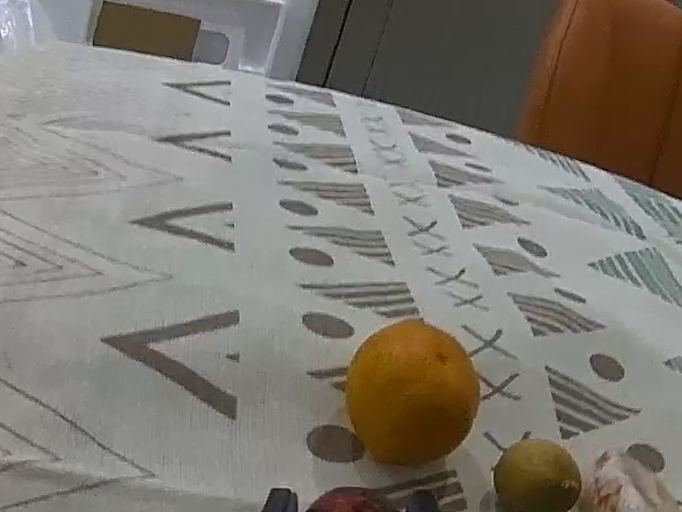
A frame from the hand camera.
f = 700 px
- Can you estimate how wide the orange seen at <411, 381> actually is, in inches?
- The orange seen at <411, 381>: about 1.5 inches.
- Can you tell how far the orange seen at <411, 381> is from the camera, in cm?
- Depth: 19.2 centimeters.
